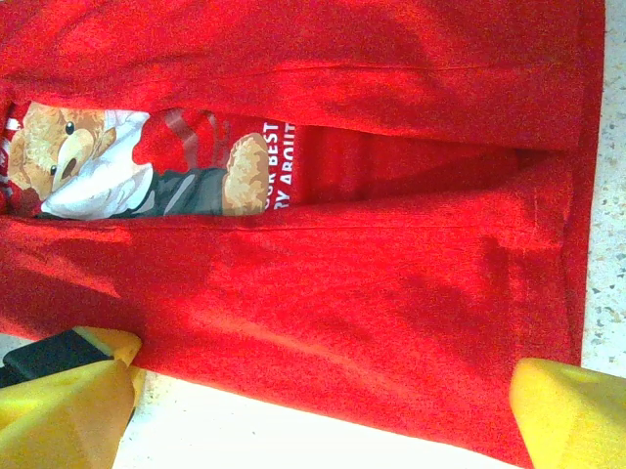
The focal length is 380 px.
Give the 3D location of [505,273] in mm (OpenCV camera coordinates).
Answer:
(82, 15, 163)

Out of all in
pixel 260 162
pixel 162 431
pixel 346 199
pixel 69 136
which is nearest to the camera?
pixel 346 199

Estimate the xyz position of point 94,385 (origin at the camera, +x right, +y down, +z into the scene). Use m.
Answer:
(-0.046, 0.031, 0.080)

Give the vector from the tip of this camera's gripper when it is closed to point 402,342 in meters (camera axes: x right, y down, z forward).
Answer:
(0.039, 0.013, 0.083)

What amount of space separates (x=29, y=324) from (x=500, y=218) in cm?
33.5

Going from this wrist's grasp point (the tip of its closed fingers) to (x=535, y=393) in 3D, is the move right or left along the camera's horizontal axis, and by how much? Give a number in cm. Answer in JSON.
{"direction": "right", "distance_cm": 4.7}

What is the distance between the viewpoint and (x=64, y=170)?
296 millimetres

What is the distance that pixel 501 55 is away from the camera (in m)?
0.159

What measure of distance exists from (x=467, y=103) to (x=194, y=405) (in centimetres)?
23.7

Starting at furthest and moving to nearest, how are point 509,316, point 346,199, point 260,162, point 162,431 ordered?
point 162,431
point 260,162
point 346,199
point 509,316

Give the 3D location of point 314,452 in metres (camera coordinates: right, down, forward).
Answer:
(0.000, 0.120, 0.212)

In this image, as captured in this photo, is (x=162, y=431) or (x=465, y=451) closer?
(x=465, y=451)

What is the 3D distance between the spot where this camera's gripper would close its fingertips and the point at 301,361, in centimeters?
11.6

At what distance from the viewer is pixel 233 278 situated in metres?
0.213

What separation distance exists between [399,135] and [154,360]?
0.204 metres

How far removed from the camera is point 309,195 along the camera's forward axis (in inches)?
8.08

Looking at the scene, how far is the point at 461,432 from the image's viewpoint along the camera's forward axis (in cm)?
17.2

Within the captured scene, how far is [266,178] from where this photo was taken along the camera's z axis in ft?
0.728

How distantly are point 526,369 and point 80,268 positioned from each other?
0.936 feet

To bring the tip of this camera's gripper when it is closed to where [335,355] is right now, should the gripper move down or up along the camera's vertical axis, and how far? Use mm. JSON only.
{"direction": "down", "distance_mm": 24}

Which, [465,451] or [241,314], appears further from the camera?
[241,314]

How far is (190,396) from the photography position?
0.818 ft

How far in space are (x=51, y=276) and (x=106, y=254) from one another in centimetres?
6.3

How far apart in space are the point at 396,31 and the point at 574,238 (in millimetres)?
119

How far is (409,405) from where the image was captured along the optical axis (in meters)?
0.180

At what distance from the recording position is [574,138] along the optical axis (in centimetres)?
15.2

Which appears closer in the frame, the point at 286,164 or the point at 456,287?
the point at 456,287
